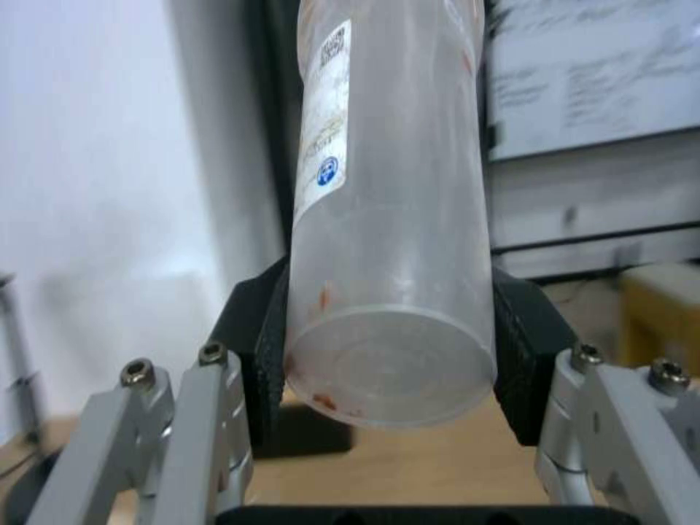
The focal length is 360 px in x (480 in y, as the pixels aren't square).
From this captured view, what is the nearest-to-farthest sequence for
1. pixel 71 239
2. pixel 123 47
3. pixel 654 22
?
pixel 123 47, pixel 71 239, pixel 654 22

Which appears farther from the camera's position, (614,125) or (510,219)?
(510,219)

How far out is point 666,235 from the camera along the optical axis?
2490mm

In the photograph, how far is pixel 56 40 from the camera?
1.740ft

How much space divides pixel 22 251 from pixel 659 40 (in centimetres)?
287.4

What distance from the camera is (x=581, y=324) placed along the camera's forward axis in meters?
2.209

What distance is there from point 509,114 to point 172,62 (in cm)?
208.4

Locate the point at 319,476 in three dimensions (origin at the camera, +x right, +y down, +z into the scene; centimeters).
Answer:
(-4.8, 24.5, 54.3)

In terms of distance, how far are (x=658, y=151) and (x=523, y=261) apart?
0.996 metres

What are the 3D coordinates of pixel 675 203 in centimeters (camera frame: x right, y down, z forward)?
(225.9, -31.5, 243.9)

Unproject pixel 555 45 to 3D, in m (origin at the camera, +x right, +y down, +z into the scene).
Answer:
(1.188, -0.950, 2.040)

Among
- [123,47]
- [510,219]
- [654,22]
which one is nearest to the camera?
[123,47]

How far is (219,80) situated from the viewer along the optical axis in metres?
0.712

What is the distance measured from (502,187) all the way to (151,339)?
2.404 m

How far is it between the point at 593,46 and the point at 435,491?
91.35 inches

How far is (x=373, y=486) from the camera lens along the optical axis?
1.684ft

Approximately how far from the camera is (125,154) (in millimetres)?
555

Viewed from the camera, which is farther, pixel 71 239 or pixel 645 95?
pixel 645 95

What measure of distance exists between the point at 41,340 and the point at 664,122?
9.780ft

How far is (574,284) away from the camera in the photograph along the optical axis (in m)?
2.631

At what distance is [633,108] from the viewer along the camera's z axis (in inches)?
82.88

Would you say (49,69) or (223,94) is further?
(223,94)

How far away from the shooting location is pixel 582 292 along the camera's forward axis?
252.1 centimetres
